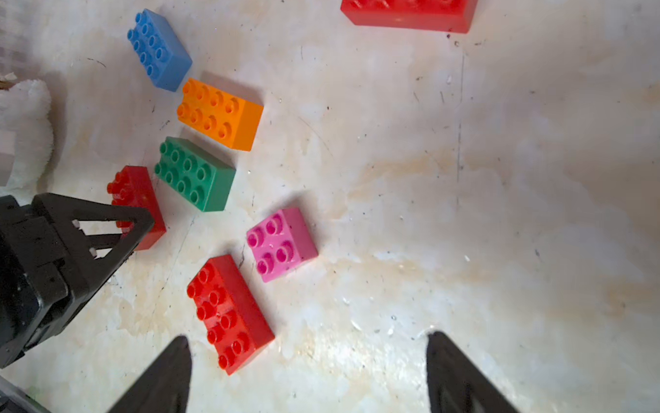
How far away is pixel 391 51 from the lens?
0.182 m

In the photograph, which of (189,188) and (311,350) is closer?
(311,350)

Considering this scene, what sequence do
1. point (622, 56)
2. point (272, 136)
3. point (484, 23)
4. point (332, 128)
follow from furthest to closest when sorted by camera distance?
1. point (272, 136)
2. point (332, 128)
3. point (484, 23)
4. point (622, 56)

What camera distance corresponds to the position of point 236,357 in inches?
8.47

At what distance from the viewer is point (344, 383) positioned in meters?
0.202

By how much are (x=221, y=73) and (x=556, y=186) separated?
0.224 meters

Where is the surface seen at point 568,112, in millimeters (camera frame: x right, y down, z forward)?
(102, -38, 148)

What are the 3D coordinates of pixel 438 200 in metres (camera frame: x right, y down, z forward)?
(0.054, -0.004, 0.173)

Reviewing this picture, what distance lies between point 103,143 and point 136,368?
215mm

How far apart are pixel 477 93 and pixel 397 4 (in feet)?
0.188

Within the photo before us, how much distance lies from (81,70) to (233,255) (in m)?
0.312

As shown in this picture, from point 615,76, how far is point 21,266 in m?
0.294

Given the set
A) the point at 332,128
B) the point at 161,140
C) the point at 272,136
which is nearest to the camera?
the point at 332,128

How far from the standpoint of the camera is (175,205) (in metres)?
0.273

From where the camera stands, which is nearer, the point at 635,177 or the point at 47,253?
the point at 635,177

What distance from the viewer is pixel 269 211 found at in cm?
22.5

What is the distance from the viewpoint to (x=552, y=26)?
148 millimetres

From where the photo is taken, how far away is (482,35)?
0.161 metres

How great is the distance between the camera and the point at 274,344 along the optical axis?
0.226 metres

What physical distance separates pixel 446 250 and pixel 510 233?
0.094ft

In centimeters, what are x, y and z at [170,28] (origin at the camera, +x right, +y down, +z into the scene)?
(-14.5, -15.2, 27.2)

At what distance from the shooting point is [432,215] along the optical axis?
0.175 m

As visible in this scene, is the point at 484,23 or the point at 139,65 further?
the point at 139,65
